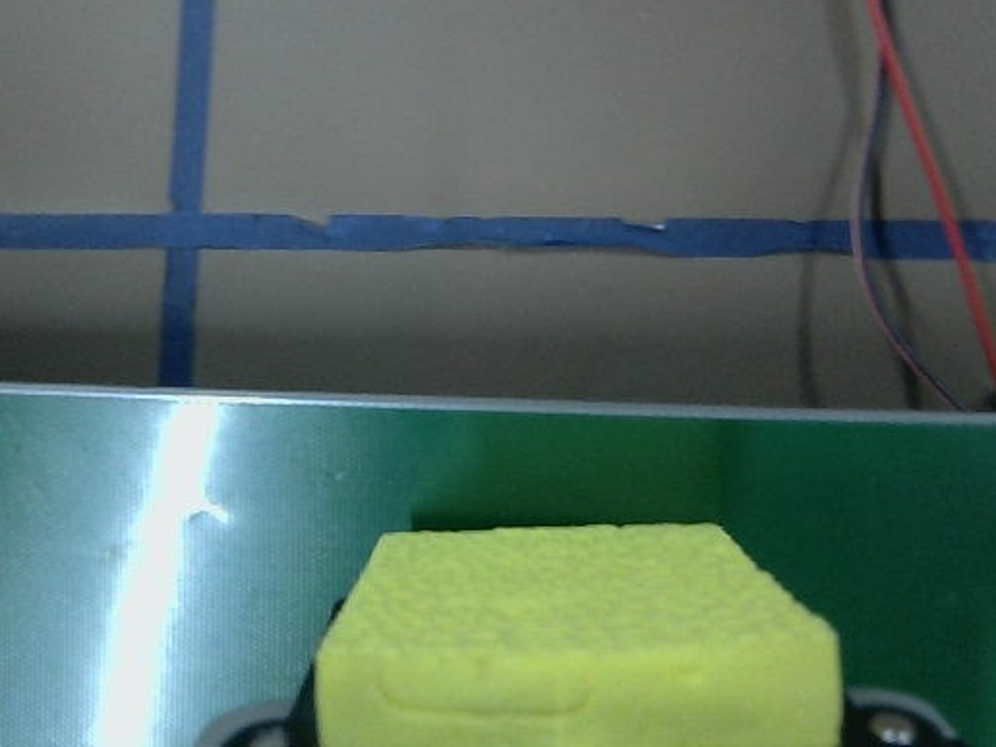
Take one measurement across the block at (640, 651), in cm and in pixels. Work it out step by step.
Physical size ≈ 6.6 cm
Endpoints: (318, 651), (840, 651)
Size in pixels = 840 - 318 = 522 px
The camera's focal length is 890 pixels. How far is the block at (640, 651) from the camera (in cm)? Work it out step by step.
Depth = focal length * physical size / size in pixels = 890 * 6.6 / 522 = 11.3 cm
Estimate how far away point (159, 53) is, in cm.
25.3
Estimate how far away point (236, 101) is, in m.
0.249
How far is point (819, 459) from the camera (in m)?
0.157
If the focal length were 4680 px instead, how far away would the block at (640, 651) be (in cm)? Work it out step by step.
Depth = focal length * physical size / size in pixels = 4680 * 6.6 / 522 = 59.2 cm
